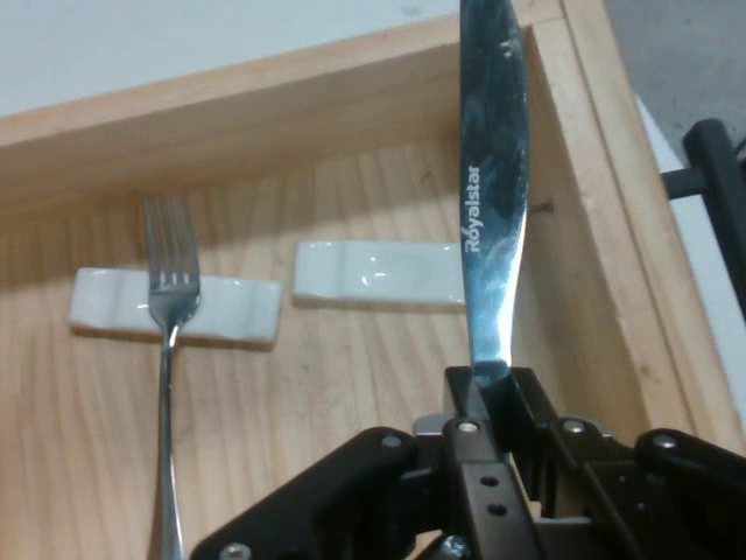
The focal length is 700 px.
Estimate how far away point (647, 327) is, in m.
0.28
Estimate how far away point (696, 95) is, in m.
1.23
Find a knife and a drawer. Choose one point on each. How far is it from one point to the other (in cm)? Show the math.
Knife: at (493, 64), depth: about 17.8 cm
Drawer: at (328, 140), depth: about 39.7 cm
Difference across the image: about 6.1 cm
Depth difference = 39.7 - 17.8 = 21.9 cm
Straight-line distance = sqrt(difference across the image^2 + depth difference^2) = sqrt(6.1^2 + 21.9^2) = 22.7 cm
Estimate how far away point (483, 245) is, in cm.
17.7
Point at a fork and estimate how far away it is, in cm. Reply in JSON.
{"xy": [171, 251], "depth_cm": 41.4}
